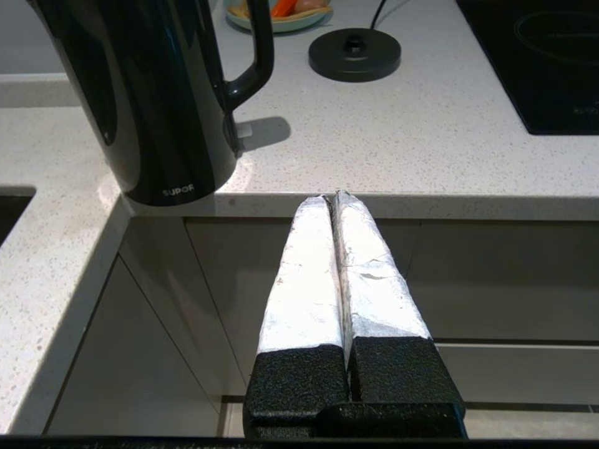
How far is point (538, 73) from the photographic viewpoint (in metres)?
0.582

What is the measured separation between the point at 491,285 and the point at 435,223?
17.7 centimetres

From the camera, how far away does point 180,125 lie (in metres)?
0.368

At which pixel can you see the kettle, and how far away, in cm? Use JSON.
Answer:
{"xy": [156, 100], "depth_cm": 34.2}

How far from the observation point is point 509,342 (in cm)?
74.8

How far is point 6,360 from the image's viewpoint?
0.318 metres

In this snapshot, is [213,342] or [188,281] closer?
[188,281]

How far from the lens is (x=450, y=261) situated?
0.553 m

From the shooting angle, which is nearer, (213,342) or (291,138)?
(291,138)

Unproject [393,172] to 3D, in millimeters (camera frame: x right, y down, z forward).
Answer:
(108, -60, 463)

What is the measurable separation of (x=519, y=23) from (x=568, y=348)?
59.0cm

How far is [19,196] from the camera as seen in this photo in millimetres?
460

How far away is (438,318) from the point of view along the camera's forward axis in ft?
2.198

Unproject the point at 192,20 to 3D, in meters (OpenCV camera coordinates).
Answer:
(-0.087, -0.165, 0.325)

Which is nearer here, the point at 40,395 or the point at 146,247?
the point at 40,395

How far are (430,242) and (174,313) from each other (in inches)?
16.78

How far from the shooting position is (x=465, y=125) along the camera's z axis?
51.6 centimetres

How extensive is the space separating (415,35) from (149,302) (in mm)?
605
